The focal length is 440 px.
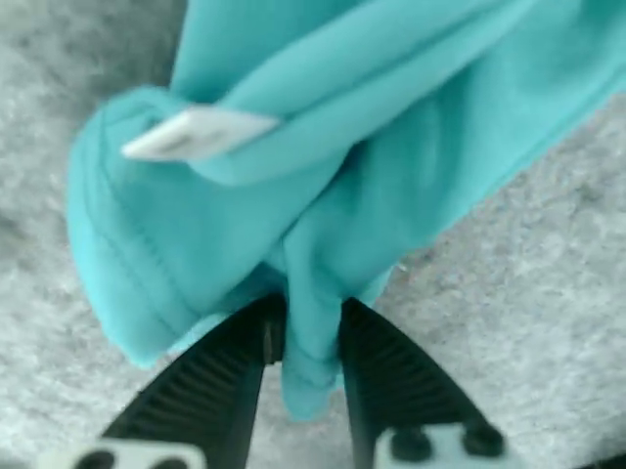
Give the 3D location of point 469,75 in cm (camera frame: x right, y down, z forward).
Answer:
(3.3, -3.3, 9.2)

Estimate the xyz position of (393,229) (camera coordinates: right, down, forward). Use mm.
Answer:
(21, -1, 110)

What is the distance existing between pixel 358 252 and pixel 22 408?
0.451 ft

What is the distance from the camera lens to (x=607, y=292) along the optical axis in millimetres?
139

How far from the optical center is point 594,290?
13.8 centimetres

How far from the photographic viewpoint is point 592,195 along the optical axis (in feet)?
0.384

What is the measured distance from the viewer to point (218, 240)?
4.29 inches

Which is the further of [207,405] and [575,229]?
[575,229]

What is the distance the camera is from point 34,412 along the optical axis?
159 millimetres

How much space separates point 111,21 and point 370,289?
0.088 meters

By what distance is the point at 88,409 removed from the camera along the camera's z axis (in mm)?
160

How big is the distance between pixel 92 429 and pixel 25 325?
0.187ft

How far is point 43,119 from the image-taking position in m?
0.097

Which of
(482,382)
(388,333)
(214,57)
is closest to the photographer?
(214,57)

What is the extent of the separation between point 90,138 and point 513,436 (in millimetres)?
192

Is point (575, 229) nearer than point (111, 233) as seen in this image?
No

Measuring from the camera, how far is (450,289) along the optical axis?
0.440ft

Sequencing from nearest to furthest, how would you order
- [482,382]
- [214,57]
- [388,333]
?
1. [214,57]
2. [388,333]
3. [482,382]

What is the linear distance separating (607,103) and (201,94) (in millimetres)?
92

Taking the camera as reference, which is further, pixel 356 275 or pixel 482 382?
pixel 482 382

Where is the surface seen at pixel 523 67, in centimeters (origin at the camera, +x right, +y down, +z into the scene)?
(4.4, -3.4, 9.1)

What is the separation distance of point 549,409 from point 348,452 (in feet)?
0.271

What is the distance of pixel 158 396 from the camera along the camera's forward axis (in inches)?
3.47
